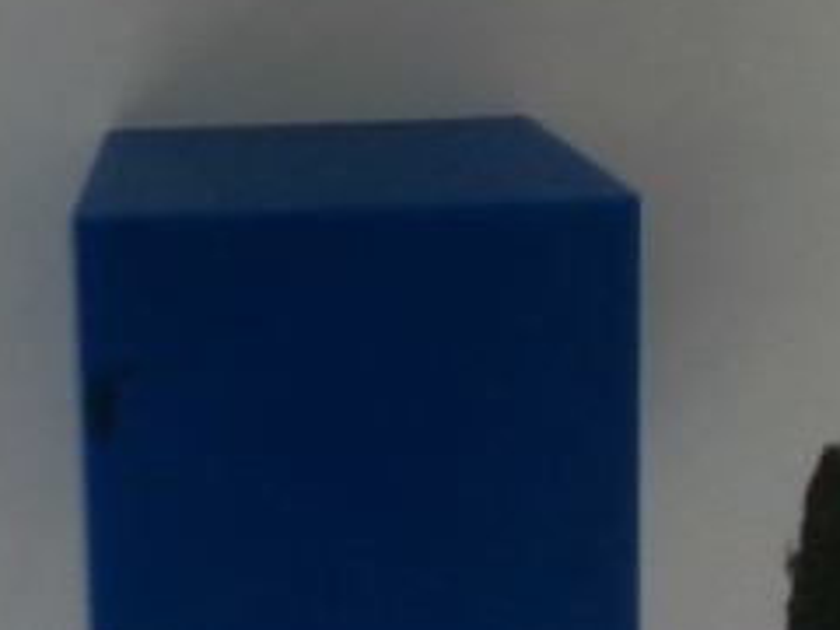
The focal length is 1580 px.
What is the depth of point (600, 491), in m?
0.147
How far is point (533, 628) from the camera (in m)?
0.144
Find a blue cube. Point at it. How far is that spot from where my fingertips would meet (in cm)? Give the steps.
Where the fingertips would meet: pixel (324, 551), depth: about 11.9 cm
Blue cube: pixel (362, 278), depth: about 13.9 cm
Ahead = object depth - fingertip depth = 13.9 - 11.9 = 2.0 cm
Right of the fingertips: about 0.4 cm
Down from the fingertips: about -1.8 cm
Straight-line distance = sqrt(ahead^2 + right^2 + down^2) = sqrt(2.0^2 + 0.4^2 + (-1.8)^2) = 2.7 cm
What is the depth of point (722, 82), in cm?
18.9
